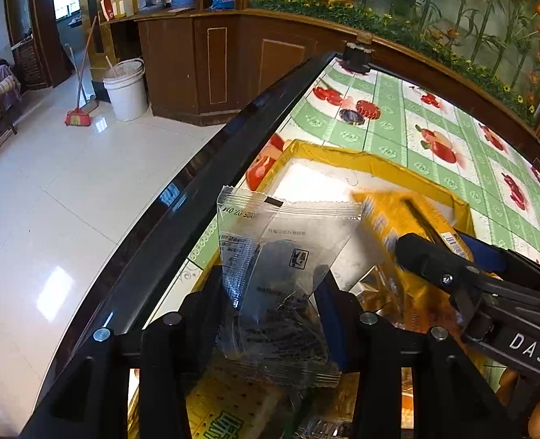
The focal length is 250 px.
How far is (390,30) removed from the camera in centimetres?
79.9

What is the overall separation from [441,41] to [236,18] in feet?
3.395

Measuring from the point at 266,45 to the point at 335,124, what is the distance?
1.066m

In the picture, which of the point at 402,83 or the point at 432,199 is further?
the point at 402,83

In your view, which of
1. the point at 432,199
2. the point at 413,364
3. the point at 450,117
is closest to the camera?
the point at 413,364

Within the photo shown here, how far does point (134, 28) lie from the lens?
1130 mm

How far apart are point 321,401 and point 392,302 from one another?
0.073 meters

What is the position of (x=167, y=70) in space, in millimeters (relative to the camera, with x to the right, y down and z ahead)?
(-603, -860, 1158)

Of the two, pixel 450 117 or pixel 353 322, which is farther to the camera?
pixel 450 117

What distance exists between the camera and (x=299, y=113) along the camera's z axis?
0.911 ft

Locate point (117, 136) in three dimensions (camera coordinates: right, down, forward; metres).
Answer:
(-1.016, -0.541, 1.347)

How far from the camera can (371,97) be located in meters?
0.358

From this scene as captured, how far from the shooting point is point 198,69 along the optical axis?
1123 millimetres

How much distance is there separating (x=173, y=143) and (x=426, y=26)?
1529mm

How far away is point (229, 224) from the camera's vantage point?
102 mm

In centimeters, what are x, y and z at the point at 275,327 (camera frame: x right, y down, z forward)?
(0.2, 4.9, 10.4)

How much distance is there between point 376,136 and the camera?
288 millimetres

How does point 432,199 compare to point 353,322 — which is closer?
point 353,322

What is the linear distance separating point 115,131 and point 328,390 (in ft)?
5.968

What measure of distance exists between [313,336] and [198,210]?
12.9 cm

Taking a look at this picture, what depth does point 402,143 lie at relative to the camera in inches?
11.37

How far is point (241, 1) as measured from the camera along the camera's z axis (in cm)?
86.4

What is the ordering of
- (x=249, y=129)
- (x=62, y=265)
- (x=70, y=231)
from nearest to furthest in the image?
(x=249, y=129) < (x=62, y=265) < (x=70, y=231)
